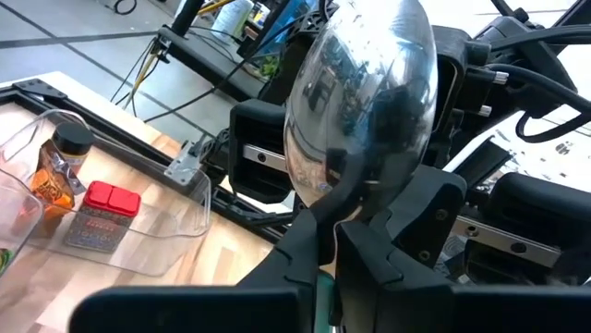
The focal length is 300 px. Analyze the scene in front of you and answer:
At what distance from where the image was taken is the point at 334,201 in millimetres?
91

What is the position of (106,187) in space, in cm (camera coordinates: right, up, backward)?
(-26.1, -2.4, -40.5)

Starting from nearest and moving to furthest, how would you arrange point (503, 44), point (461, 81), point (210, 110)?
point (461, 81) → point (503, 44) → point (210, 110)

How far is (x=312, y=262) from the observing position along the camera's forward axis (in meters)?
0.067

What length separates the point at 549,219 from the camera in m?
0.133

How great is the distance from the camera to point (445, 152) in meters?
0.157

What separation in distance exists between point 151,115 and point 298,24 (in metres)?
2.258

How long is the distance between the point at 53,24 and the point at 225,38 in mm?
2299

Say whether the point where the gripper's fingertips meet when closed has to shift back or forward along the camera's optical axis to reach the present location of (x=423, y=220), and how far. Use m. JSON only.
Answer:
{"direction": "forward", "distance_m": 0.025}

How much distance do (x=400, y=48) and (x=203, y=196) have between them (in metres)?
0.498

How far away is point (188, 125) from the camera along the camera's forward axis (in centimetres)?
267.2

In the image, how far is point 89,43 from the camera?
2644 millimetres

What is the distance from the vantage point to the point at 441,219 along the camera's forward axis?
0.134 m

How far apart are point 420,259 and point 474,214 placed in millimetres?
36

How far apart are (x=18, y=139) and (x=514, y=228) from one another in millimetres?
498

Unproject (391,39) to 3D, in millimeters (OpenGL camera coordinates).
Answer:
(25, 36, -81)

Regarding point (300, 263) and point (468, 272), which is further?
point (468, 272)

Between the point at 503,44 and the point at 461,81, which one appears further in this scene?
the point at 503,44

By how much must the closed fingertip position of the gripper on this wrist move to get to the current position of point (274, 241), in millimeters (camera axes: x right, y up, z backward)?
(-64, -147, -577)

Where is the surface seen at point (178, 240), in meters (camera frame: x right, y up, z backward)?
(-0.160, -0.096, -0.400)

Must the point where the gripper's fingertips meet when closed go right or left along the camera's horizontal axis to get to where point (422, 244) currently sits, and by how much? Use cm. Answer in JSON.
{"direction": "right", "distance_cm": 4.9}

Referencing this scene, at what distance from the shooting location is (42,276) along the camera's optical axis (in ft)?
1.158

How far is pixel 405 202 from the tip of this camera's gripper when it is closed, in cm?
4.5

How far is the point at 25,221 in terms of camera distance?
11.89 inches

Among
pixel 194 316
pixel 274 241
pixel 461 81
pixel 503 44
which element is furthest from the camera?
pixel 274 241

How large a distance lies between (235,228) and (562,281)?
58.2cm

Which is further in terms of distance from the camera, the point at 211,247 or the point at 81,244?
the point at 211,247
